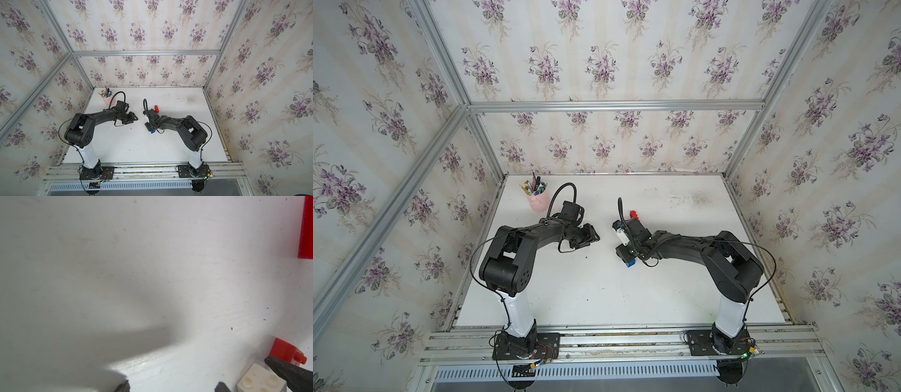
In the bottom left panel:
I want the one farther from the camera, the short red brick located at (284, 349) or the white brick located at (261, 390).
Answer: the short red brick
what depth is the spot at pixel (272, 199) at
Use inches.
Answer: 5.1 inches
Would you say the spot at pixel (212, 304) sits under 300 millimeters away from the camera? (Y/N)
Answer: Y
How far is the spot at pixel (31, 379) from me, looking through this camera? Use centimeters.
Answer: 7.7 centimeters
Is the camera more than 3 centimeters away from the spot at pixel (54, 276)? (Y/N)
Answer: Y
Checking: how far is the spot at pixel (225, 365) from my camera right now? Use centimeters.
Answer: 14.6 centimeters
